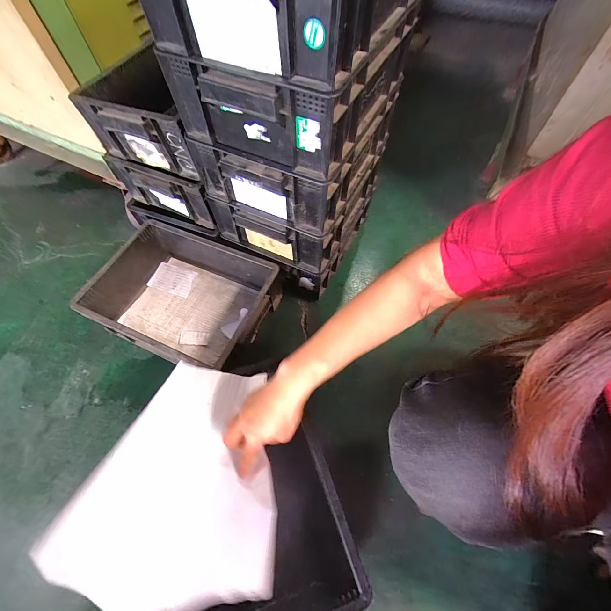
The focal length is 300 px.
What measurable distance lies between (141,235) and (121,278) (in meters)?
0.113

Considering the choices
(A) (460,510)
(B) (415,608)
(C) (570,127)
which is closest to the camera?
(A) (460,510)

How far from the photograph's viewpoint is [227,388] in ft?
1.597

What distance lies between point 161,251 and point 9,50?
0.405 m

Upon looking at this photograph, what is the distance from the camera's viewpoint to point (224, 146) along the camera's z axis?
44.2 centimetres

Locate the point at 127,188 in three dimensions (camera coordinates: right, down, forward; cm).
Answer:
(-41.7, -27.3, 70.1)

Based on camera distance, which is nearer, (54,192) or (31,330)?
(31,330)

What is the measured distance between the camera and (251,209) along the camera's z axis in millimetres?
526

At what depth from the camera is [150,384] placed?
2.000 ft

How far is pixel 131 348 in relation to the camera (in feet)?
2.127

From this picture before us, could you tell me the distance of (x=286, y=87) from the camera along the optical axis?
0.323m

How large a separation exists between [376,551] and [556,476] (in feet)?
1.273

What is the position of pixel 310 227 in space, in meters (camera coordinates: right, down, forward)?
(0.009, -0.130, 0.502)

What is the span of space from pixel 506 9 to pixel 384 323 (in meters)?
1.582

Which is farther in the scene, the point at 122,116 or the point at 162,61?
the point at 122,116

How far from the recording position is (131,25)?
1.836ft

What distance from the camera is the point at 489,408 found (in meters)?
0.231

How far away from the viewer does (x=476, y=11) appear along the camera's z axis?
1.349m

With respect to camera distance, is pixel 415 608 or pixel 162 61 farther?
pixel 415 608

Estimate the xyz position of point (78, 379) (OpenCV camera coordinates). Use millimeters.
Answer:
(-472, 153, 622)

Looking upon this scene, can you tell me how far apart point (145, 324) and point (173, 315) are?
62 millimetres

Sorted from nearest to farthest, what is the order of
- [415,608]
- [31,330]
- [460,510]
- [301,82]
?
[460,510]
[301,82]
[415,608]
[31,330]

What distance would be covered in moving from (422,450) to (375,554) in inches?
14.24
